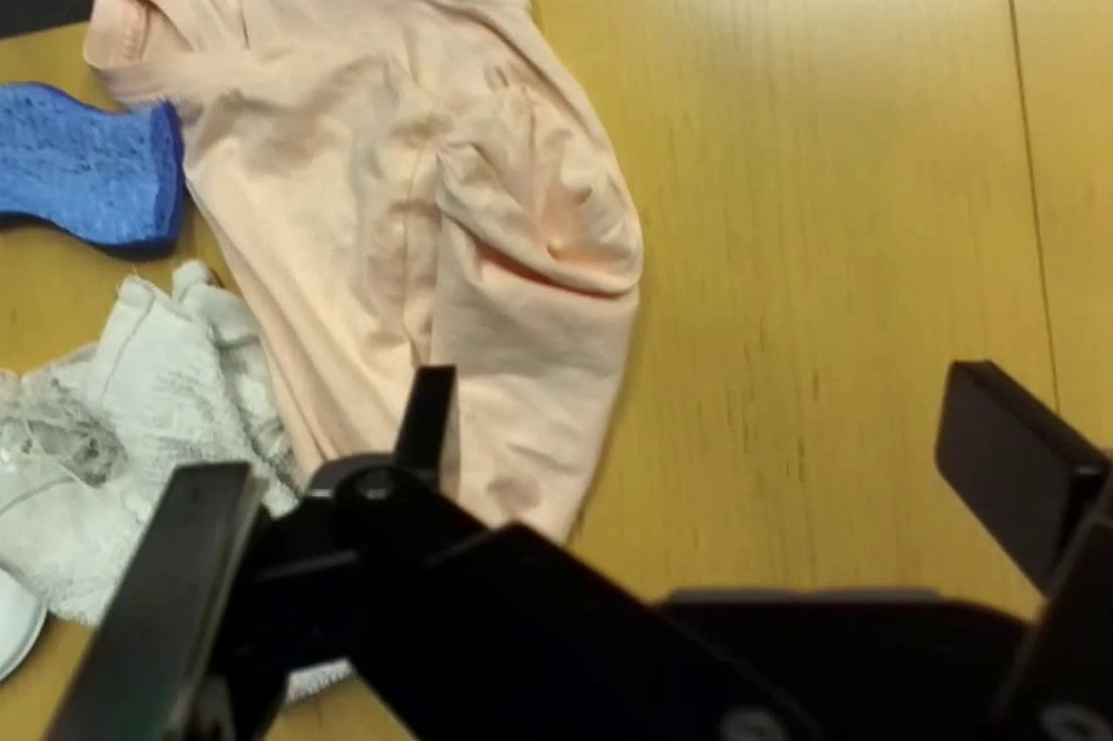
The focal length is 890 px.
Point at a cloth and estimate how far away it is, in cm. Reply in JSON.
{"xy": [158, 403], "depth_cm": 38.8}
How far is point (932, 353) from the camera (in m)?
0.387
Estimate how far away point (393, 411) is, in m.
0.394
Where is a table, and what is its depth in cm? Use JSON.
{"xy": [802, 233], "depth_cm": 39.3}
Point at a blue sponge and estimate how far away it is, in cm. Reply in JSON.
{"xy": [72, 164], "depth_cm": 42.5}
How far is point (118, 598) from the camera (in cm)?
9.4
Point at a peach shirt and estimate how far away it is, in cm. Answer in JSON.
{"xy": [375, 146], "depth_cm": 41.2}
